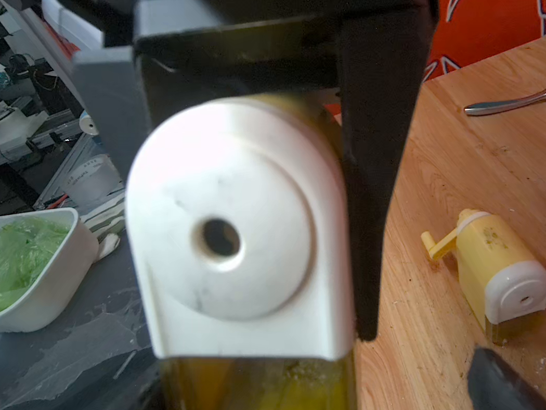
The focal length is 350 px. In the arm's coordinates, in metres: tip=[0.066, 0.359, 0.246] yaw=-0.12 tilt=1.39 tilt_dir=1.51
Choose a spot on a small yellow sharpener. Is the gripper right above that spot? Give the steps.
Small yellow sharpener: pixel (502, 277)
Where the gripper would land: (326, 370)
Error right in the image ≈ 0.092 m
Error up in the image ≈ 0.117 m
Image right, in the arm's axes = (cos(yaw), sin(yaw)) = (cos(-0.12), sin(-0.12)) = (0.993, -0.120)
Image up, in the arm's axes = (-sin(yaw), cos(yaw)) = (0.120, 0.993)
Move = error right · image right + error up · image up = 0.092 · (0.993, -0.120) + 0.117 · (0.120, 0.993) = (0.105, 0.105) m
Target = tip + move = (0.066, 0.359) + (0.105, 0.105) = (0.171, 0.464) m
Distance to move = √(0.105² + 0.105²) = 0.148 m
Lined up (within 0.02 m)? 0.148 ≥ 0.02, so no
